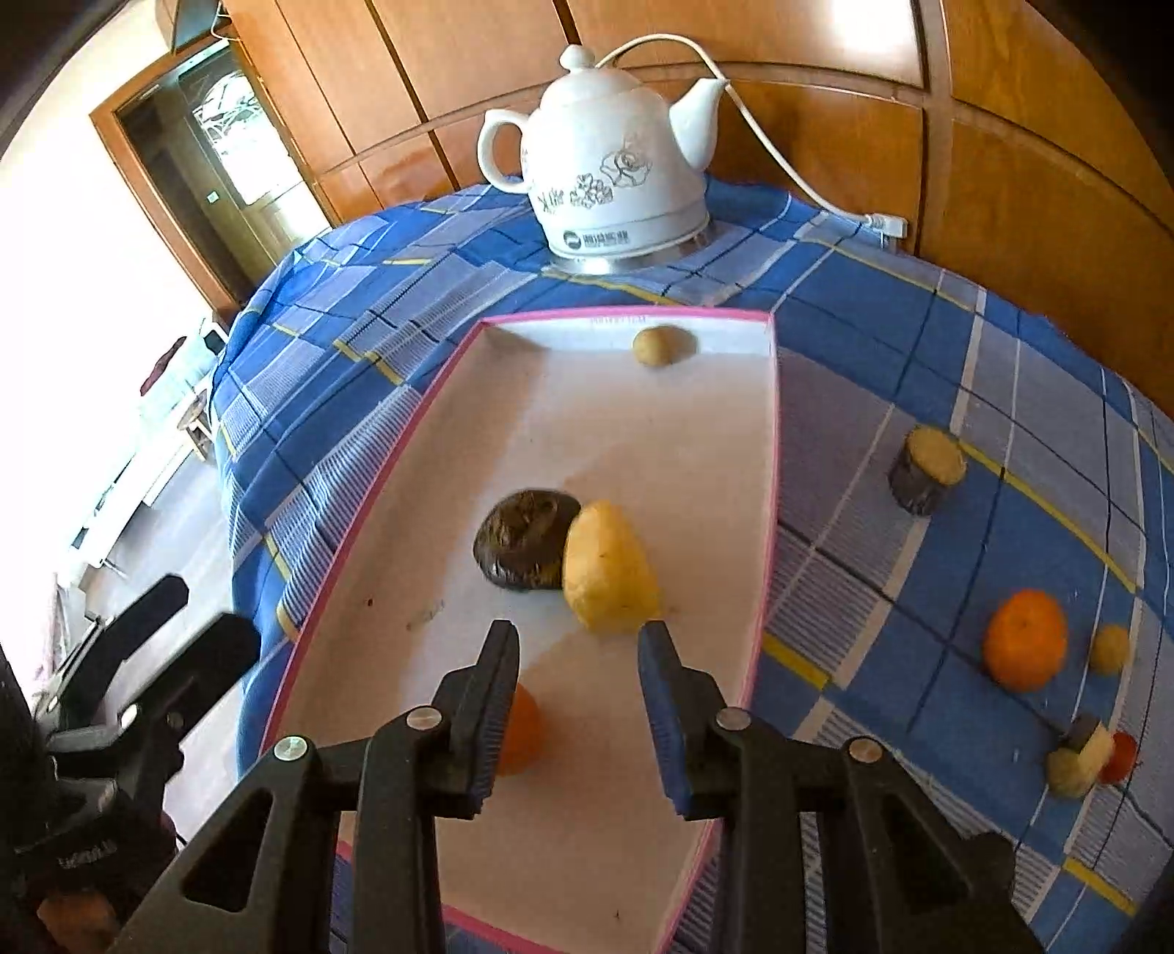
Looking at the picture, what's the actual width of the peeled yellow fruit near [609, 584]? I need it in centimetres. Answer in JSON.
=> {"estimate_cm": 3.2}
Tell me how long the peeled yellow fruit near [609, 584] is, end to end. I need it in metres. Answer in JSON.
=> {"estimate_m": 0.049}
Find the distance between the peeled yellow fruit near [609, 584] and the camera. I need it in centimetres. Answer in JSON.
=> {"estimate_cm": 15.3}
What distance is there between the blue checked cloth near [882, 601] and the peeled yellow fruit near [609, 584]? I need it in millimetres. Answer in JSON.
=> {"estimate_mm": 116}
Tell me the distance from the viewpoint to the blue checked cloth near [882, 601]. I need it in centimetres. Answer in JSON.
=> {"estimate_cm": 15.3}
